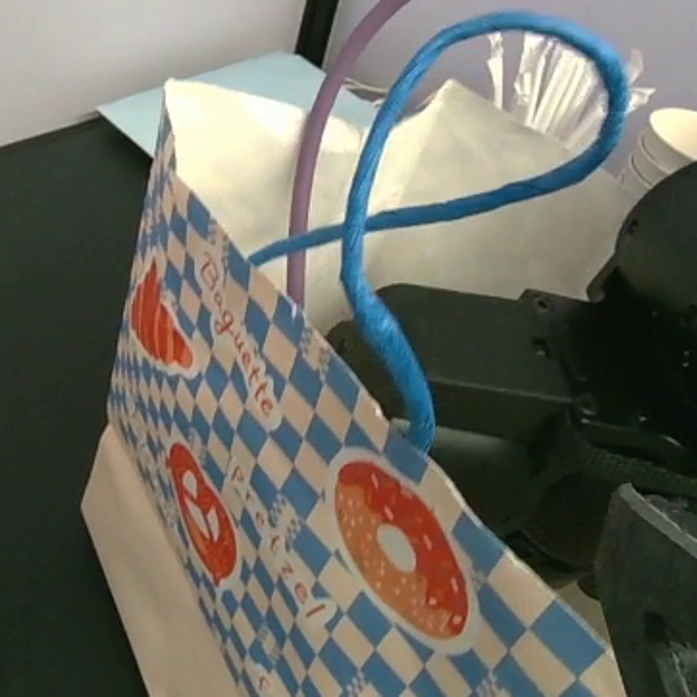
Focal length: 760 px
(1) What lateral correction lines the TCP up with the patterned bag seen at (301,572) in centimeters? Return JSON. Use signs: + is right.
Solution: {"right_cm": 1.2}
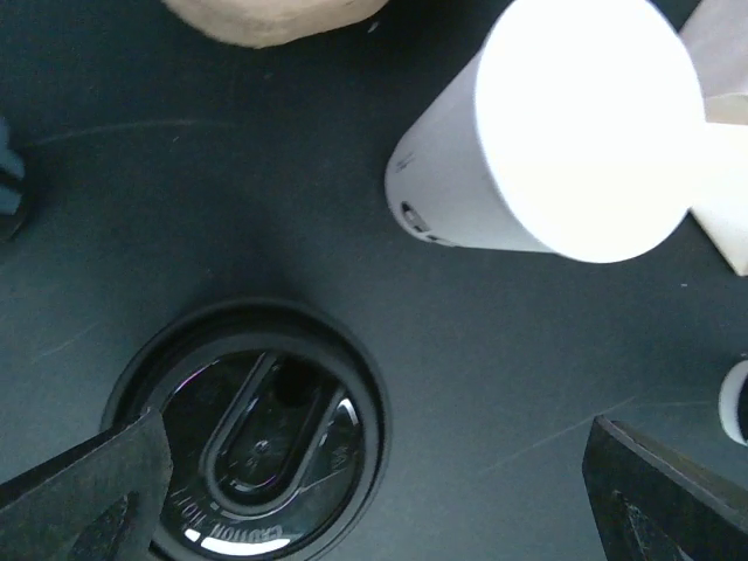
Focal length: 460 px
(2) What lateral correction lines the TCP up with the white paper cup seen at (556,146) in centimeters? Return JSON. Use signs: + is right.
Solution: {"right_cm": 5.2}
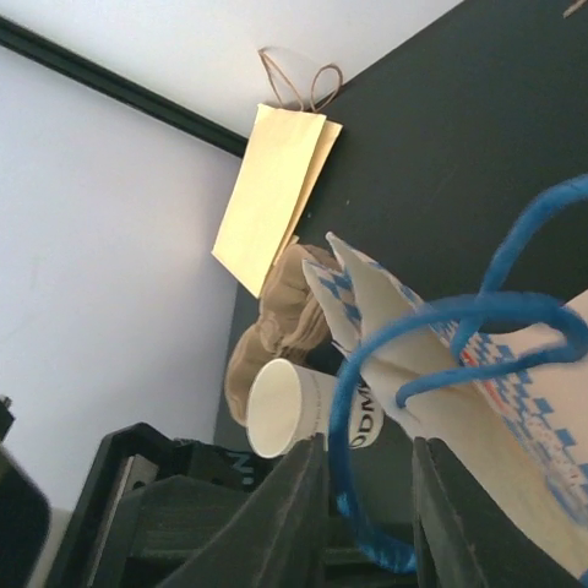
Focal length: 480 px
(3) What lateral correction lines the TCP up with the white paper cup seen at (281,425) in centimeters? Return JSON. Positive means right.
Solution: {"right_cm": -7.9}
